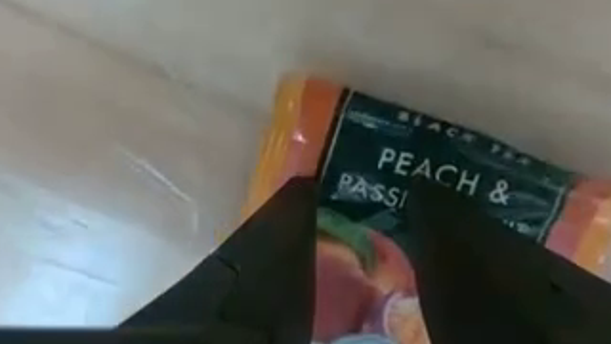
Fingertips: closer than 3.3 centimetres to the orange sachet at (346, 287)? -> yes
